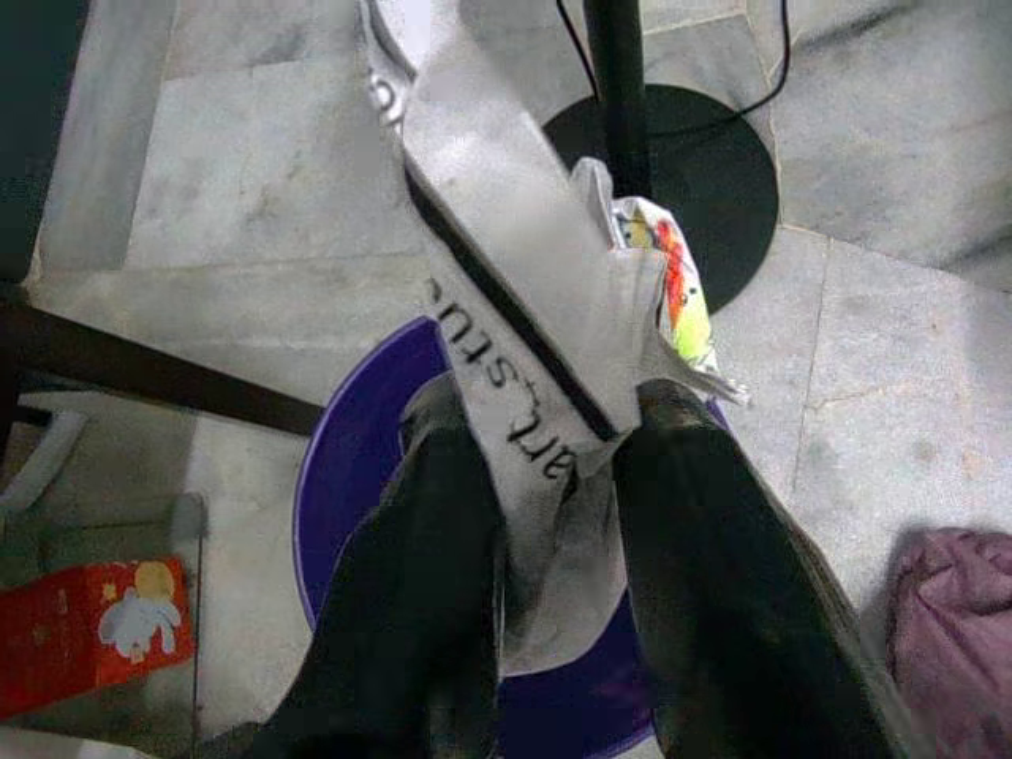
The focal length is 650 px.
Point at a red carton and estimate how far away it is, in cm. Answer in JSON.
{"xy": [95, 620], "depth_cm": 59.9}
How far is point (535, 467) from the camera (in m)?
0.066
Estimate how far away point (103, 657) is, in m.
0.595
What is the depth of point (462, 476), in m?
0.062
